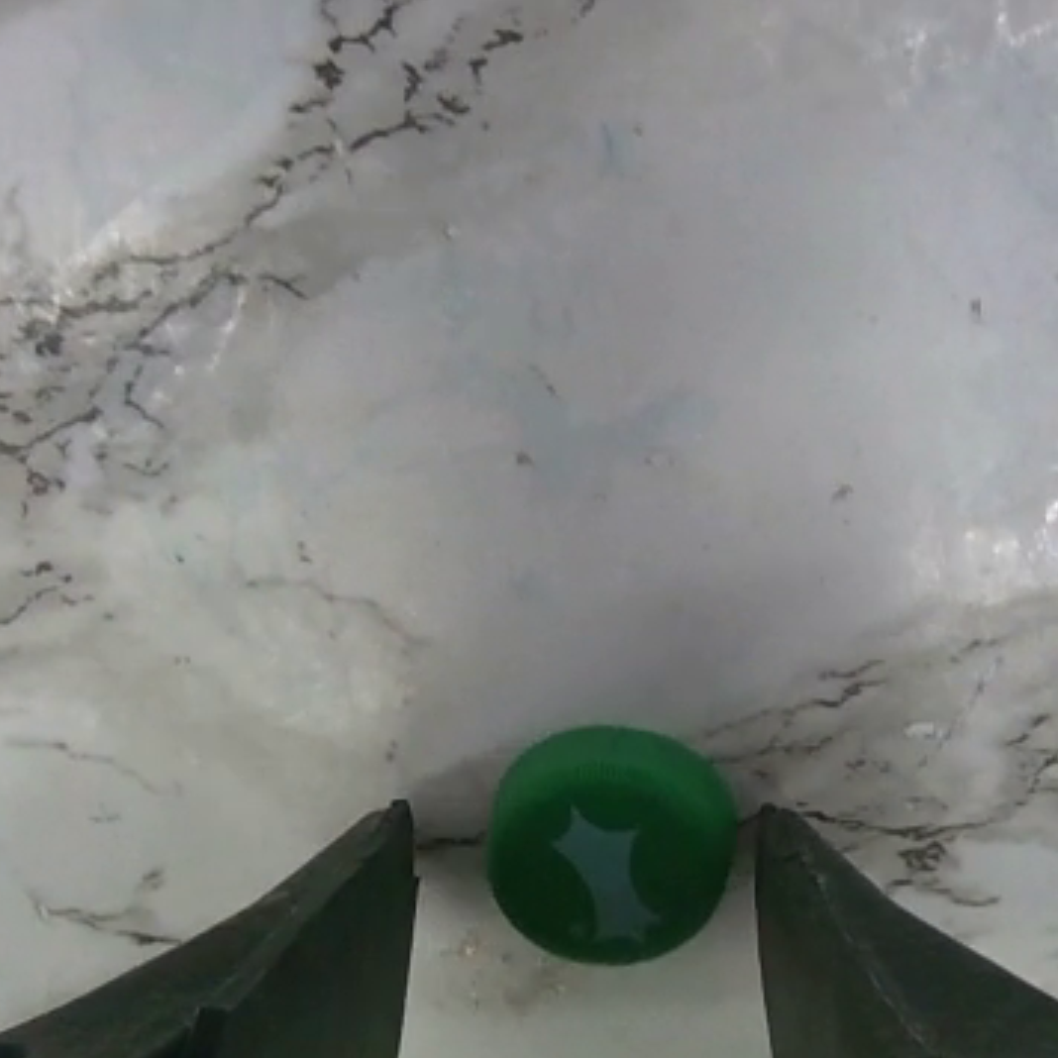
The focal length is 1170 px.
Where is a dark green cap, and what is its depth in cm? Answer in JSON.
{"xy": [610, 845], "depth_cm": 14.5}
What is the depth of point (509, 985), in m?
0.16
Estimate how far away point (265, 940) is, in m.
0.10
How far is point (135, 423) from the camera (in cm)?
13.7
